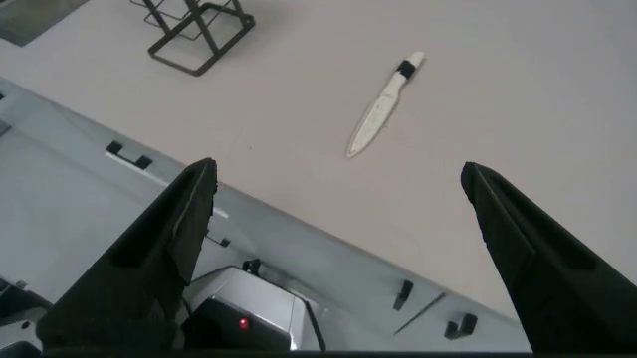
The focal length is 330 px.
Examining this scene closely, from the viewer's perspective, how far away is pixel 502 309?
0.977 feet

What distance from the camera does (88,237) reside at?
130.8 centimetres

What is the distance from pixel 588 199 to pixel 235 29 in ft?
1.757

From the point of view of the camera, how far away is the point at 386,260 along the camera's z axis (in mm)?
329

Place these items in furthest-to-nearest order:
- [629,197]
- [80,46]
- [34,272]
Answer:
[34,272], [80,46], [629,197]

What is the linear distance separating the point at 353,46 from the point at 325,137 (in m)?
0.175

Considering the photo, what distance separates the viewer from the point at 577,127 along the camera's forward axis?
0.384 meters

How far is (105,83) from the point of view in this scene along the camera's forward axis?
0.496 meters

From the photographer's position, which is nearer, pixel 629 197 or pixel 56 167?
pixel 629 197

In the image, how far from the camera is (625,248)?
1.022ft

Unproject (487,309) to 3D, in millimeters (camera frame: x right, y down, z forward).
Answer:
(159, 121, 303)

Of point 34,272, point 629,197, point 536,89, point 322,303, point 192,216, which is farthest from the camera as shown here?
point 34,272

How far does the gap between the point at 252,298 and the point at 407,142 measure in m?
0.880

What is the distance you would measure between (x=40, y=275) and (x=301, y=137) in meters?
1.434

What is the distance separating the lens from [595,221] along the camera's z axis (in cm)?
32.7

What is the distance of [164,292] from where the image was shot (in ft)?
0.274

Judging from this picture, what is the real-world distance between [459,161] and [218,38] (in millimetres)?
414

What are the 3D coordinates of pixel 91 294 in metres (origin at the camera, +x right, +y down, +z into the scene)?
(-0.048, 0.024, 0.069)

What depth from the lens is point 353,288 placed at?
62.6 cm

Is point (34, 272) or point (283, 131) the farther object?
point (34, 272)

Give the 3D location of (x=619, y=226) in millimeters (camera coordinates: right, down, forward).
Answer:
(302, 46, 322)

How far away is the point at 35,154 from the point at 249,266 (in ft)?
4.052
